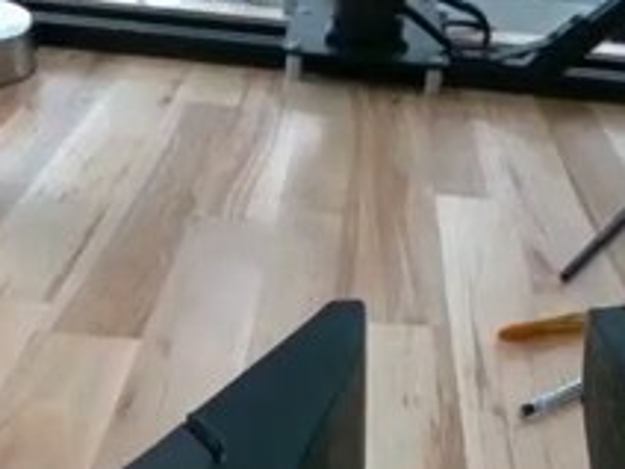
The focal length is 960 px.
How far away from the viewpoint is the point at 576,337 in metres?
0.439

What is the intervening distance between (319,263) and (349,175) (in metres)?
0.116

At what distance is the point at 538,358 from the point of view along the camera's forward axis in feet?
1.387

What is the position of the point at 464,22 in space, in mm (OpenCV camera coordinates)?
(133, -185, 818)

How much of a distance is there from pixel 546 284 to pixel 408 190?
0.124 meters

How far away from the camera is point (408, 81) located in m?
0.757

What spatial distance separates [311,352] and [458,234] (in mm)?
442

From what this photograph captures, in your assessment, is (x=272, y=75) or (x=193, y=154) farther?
(x=272, y=75)

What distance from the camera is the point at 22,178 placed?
0.552m

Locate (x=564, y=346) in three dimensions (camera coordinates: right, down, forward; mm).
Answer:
(116, 51, 431)

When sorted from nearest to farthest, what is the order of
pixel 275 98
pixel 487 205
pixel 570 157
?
pixel 487 205
pixel 570 157
pixel 275 98

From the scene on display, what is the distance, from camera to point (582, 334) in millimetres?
441

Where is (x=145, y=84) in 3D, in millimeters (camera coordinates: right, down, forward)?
(-121, -111, 715)

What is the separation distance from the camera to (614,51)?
0.796 metres

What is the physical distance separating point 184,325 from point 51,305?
0.199ft

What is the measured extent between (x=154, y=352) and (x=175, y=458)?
343mm

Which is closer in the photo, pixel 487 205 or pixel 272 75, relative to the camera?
pixel 487 205

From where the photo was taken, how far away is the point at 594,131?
0.693 meters

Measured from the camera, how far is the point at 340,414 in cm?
8.3

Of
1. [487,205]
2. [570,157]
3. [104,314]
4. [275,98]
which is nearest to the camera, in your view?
[104,314]

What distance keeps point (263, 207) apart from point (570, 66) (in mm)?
343

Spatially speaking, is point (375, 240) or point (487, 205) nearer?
point (375, 240)

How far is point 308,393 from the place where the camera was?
0.272ft
